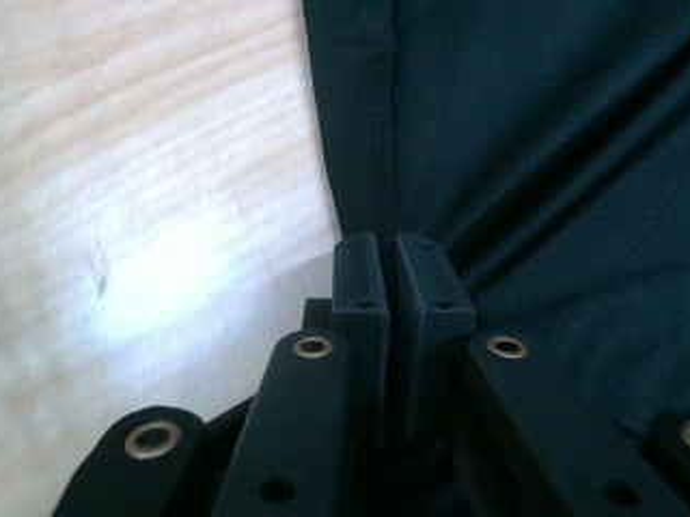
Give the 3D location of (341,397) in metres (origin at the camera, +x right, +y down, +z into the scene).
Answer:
(0.000, 0.018, 0.062)

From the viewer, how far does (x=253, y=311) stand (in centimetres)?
11.2

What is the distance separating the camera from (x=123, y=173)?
12.5 centimetres

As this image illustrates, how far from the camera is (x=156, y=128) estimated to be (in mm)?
131

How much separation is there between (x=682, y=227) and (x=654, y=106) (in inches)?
1.63

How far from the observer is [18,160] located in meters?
0.124

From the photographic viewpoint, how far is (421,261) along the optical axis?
89 mm

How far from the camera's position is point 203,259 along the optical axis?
11.7 cm

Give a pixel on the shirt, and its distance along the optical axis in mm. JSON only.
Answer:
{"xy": [583, 162], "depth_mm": 123}

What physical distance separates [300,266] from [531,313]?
0.055 m

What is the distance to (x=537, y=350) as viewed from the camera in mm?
73

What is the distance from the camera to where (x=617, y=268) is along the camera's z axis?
108 mm

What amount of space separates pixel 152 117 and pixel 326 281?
0.230 ft

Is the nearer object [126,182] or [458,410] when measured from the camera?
[458,410]

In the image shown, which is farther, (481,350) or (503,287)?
(503,287)

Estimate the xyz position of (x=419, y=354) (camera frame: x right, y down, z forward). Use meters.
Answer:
(0.012, 0.016, 0.078)

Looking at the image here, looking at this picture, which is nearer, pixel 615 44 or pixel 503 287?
pixel 503 287
